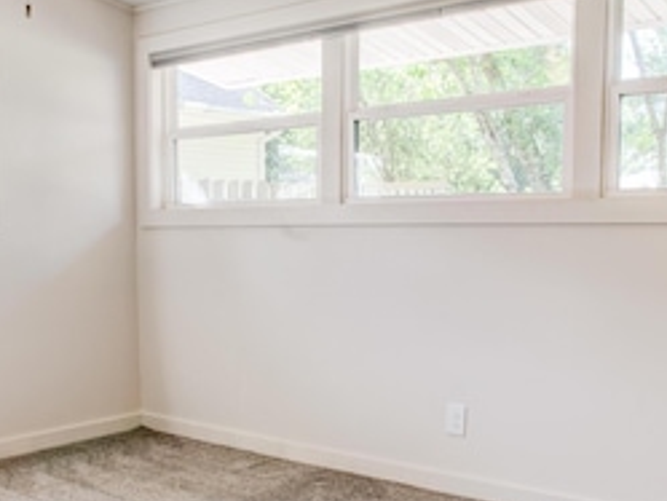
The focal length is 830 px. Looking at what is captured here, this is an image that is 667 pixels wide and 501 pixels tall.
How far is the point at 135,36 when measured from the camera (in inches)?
190

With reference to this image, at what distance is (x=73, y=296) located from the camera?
4.44 metres

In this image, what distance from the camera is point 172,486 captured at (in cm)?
369

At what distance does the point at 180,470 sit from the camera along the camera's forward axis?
156 inches

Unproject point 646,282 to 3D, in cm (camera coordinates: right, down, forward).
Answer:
(115, 13, 330)

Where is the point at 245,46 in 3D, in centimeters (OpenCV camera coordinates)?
(-48, -105, 443)

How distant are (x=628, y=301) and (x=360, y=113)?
1.49 meters

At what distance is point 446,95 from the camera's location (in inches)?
151

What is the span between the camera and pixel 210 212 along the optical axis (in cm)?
452

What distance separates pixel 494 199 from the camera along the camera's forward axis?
3.63m

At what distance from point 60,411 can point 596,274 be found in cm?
279

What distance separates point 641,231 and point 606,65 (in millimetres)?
652

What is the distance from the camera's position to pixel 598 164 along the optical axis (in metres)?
3.42

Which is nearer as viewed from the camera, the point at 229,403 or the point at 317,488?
the point at 317,488

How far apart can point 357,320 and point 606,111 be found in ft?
4.54

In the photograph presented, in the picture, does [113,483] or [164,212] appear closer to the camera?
[113,483]

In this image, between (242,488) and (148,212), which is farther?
(148,212)

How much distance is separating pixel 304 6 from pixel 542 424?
2.23 metres

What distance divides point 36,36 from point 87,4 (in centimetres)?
41

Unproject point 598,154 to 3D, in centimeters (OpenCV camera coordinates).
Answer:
(100, -36, 342)

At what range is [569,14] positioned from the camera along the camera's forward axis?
354 centimetres
